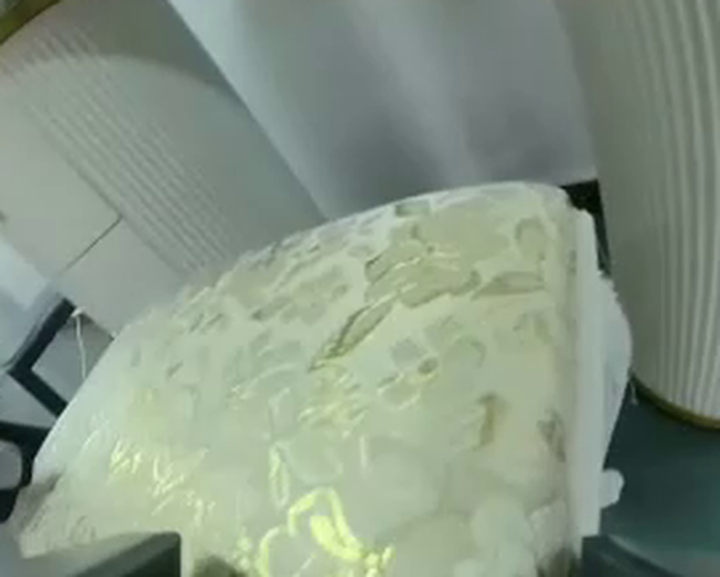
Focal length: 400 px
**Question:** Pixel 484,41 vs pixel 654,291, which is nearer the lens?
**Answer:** pixel 654,291

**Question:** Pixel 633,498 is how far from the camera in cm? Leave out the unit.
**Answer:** 38.2

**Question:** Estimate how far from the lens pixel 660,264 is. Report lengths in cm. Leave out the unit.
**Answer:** 31.2

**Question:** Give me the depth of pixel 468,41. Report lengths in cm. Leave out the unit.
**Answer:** 60.9

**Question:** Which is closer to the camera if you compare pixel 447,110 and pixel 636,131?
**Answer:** pixel 636,131

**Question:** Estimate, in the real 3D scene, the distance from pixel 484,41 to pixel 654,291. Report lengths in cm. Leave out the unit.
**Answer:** 49.1

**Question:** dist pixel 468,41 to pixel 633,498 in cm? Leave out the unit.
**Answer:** 71.1

